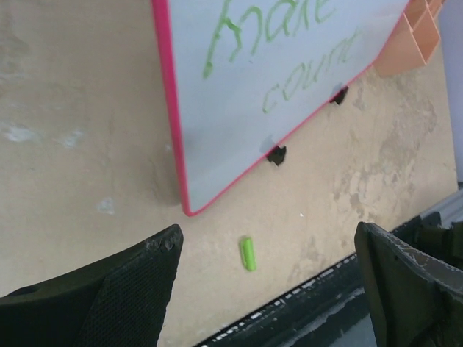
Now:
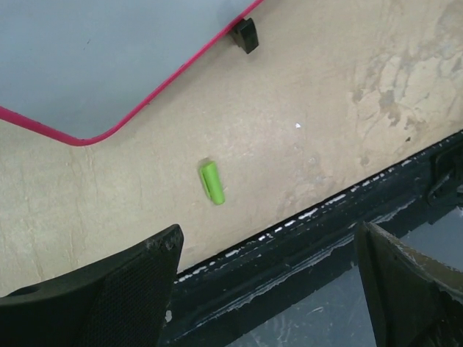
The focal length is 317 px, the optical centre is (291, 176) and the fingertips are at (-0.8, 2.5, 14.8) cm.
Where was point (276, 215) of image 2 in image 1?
[287, 283]
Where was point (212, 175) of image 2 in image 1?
[249, 247]
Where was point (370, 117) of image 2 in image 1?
[345, 211]
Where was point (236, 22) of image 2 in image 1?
[274, 148]
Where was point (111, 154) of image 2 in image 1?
[188, 228]
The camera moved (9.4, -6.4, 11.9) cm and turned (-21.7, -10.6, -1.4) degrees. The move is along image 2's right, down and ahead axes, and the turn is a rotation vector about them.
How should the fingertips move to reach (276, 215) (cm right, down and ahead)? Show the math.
Match in image 1: (287, 283)
Lens distortion: small
With the camera's turn undone = (287, 283) rotated by (21.7, 10.6, 1.4) degrees = (344, 160)
Disparity in x = 344 - 276 = 68 px
Pixels from centre = 344 - 291 = 53 px
Depth = (focal length · move right - pixels from centre · move ahead) / disparity = (317 · 9.4 - 53 · 11.9) / 68 = (2979.8 - 630.7) / 68 = 2349.1 / 68 = 34.5 cm
Right of the camera = (x - centre x) · depth / focal length = (276 - 291) · 34.5 / 317 = -1.6 cm
Down from the camera = (y - centre y) · depth / focal length = (215 - 176) · 34.5 / 317 = 4.2 cm
From the fingertips = (right, down, depth) - fingertips = (-1.6, 4.2, 34.5) - (-0.8, 2.5, 14.8) = (-0.8, 1.7, 19.7) cm
If I closed now, would that point be between the fingertips? no
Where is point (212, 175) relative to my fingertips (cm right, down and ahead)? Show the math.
Match in image 1: (249, 247)
Lens distortion: small
With the camera's turn undone = (249, 247) rotated by (21.7, 10.6, 1.4) degrees = (309, 125)
Disparity in x = 309 - 212 = 97 px
Pixels from centre = 309 - 291 = 18 px
Depth = (focal length · move right - pixels from centre · move ahead) / disparity = (317 · 9.4 - 18 · 11.9) / 97 = (2979.8 - 214.2) / 97 = 2765.6 / 97 = 28.5 cm
Right of the camera = (x - centre x) · depth / focal length = (212 - 291) · 28.5 / 317 = -7.1 cm
Down from the camera = (y - centre y) · depth / focal length = (175 - 176) · 28.5 / 317 = -0.1 cm
From the fingertips = (right, down, depth) - fingertips = (-7.1, -0.1, 28.5) - (-0.8, 2.5, 14.8) = (-6.3, -2.6, 13.7) cm
If I closed now, would that point be between the fingertips? no
